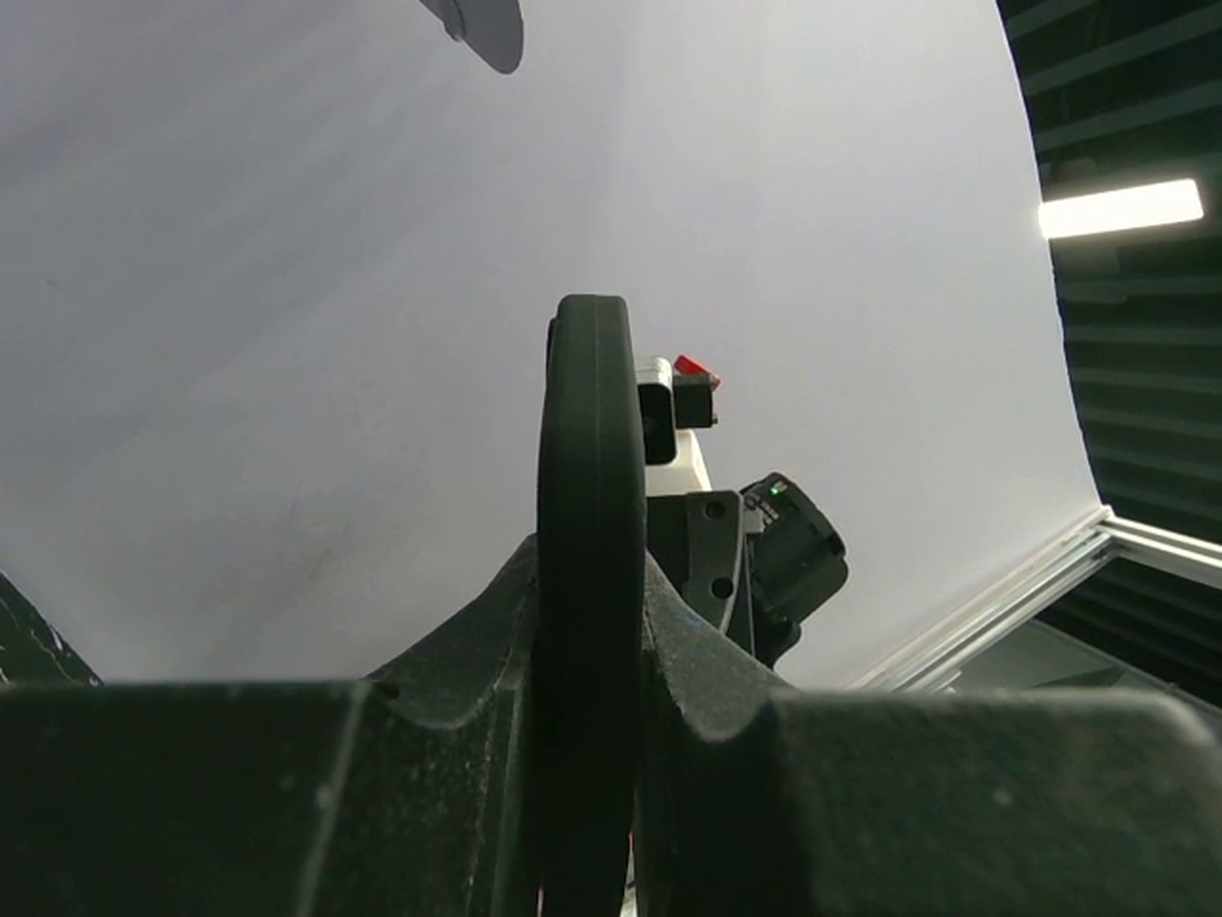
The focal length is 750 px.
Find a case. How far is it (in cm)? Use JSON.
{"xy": [589, 459], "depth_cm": 9.7}
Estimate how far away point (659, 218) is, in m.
0.64
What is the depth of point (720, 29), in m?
0.62
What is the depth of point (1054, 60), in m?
2.16
